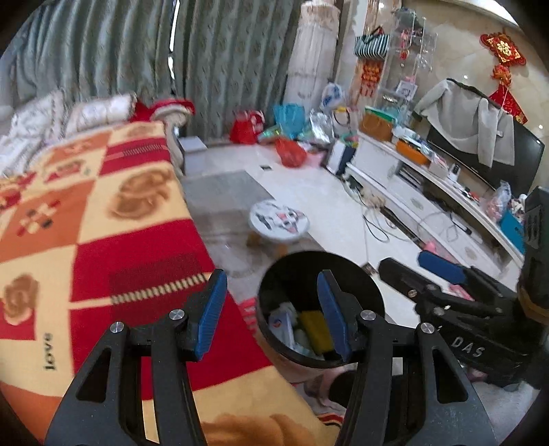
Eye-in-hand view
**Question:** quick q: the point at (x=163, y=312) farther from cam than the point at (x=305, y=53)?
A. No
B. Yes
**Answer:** A

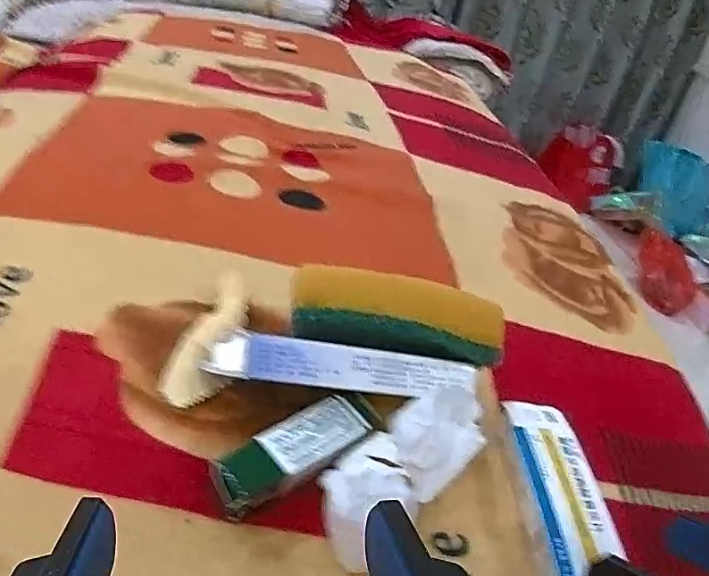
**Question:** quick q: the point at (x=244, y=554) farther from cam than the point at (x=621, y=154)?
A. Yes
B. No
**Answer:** B

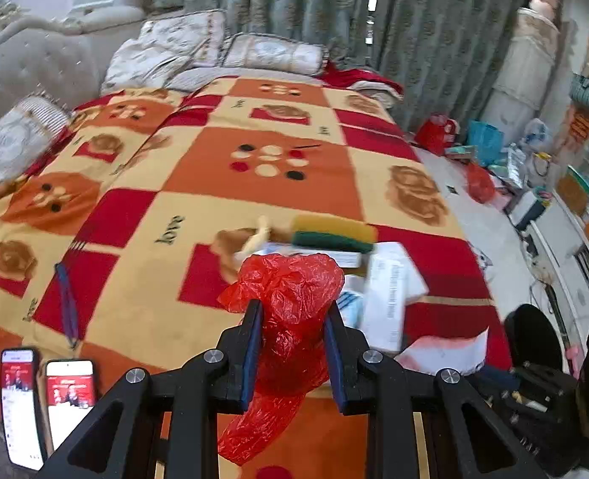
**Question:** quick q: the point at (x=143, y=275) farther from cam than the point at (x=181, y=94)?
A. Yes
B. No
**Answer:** B

